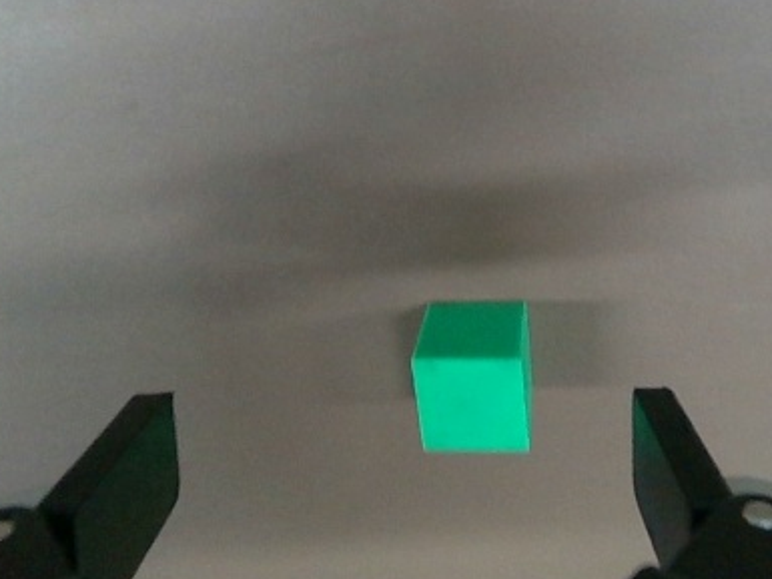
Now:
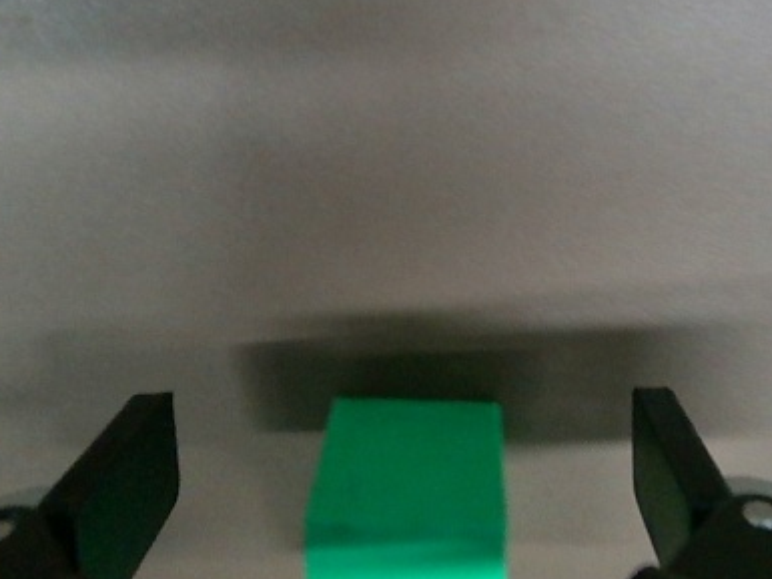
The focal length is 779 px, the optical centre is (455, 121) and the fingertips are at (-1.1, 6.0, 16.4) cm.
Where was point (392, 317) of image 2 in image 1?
[463, 261]
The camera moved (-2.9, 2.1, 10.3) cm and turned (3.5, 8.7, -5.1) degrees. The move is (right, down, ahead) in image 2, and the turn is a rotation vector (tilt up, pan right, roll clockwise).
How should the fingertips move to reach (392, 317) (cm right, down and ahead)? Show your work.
Match in image 1: (463, 261)
Lens distortion: small
Without the rotation = (463, 261) rotated by (-3.5, -8.7, 5.1) degrees = (328, 307)
Shift in x = 328 - 392 = -64 px
Pixels from centre = 328 - 455 = -127 px
Depth = (focal length × move right - pixels from centre × move ahead) / shift = (779 × (-2.9) - (-127) × 10.3) / (-64) = (-2259.1 - (-1308.1)) / (-64) = -951 / (-64) = 14.9 cm
Right of the camera = (x - centre x) × depth / focal length = (392 - 455) × 14.9 / 779 = -1.2 cm
Down from the camera = (y - centre y) × depth / focal length = (317 - 121) × 14.9 / 779 = 3.7 cm
From the fingertips = (right, down, depth) - fingertips = (-1.2, 3.7, 14.9) - (-1.1, 6.0, 16.4) = (-0.1, -2.3, -1.5) cm
Would the fingertips close on that exact spot? no
